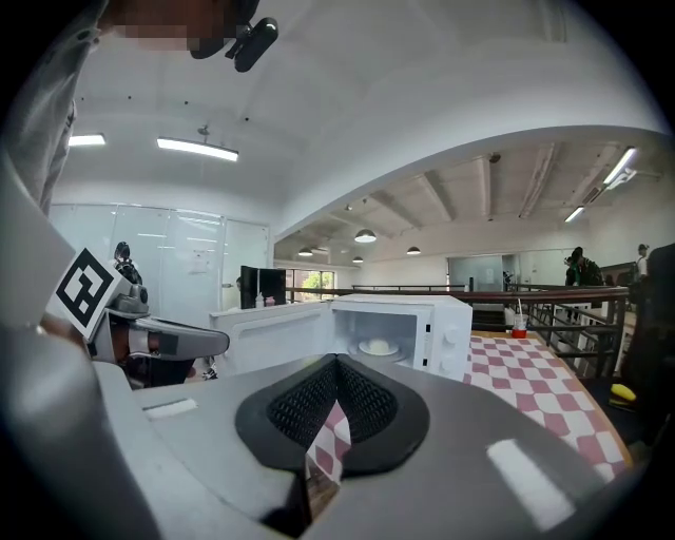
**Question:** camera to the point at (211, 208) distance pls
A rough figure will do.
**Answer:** Approximately 2.5 m.

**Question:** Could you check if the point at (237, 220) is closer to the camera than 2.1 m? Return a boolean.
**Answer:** False

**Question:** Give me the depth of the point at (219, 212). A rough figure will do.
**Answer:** Approximately 2.6 m.

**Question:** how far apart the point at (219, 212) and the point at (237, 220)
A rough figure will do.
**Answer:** Approximately 0.4 m.

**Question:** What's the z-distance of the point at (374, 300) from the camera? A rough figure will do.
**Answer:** Approximately 0.5 m.

